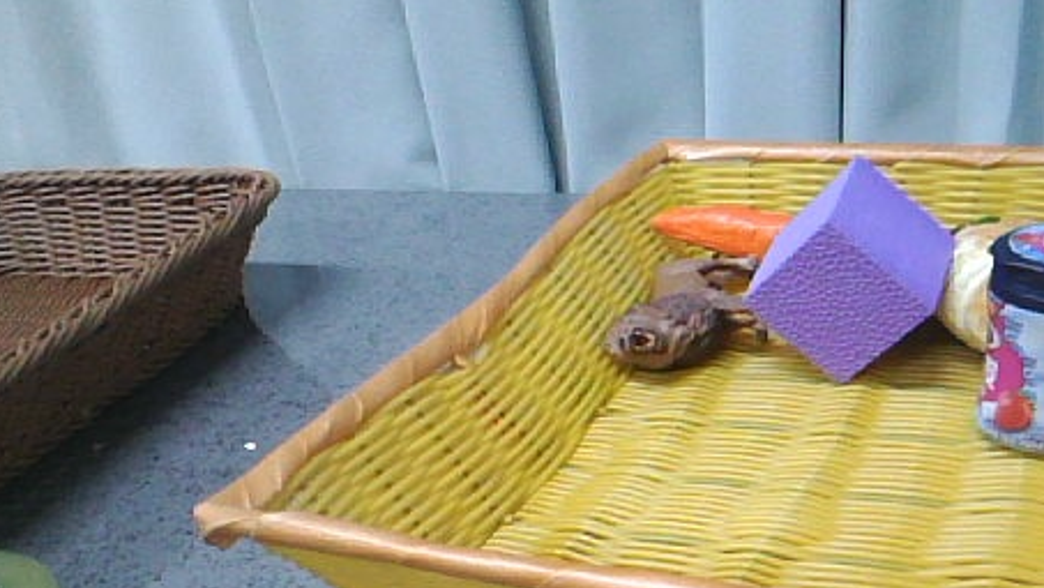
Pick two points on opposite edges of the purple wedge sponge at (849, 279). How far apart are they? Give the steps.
Real size ≈ 7.9 cm
Edges: (792, 342), (919, 205)
Size in the image = √((919 − 792)² + (342 − 205)²) = 187 px
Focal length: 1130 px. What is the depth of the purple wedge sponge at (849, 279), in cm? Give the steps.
Distance = focal length × real size ÷ size in the image = 1130 × 7.9 ÷ 187 = 47.7 cm
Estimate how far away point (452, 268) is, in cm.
68.5
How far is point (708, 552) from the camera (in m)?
0.404
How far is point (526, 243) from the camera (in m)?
0.706
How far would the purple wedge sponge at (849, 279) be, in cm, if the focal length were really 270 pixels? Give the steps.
Distance = focal length × real size ÷ size in the image = 270 × 7.9 ÷ 187 = 11.4 cm
